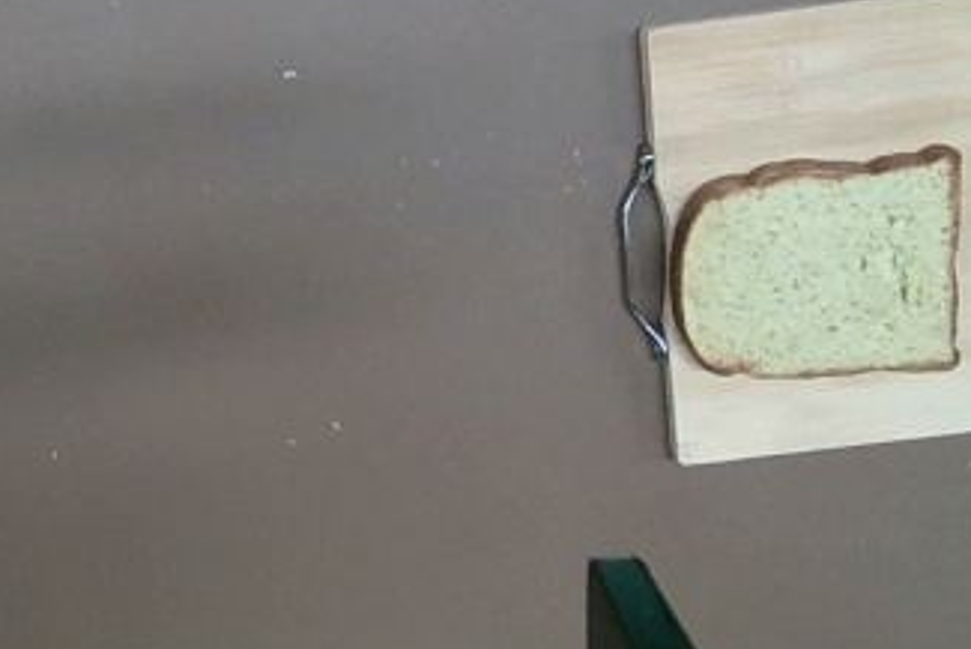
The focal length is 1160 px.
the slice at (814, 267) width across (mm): 147
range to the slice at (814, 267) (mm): 587
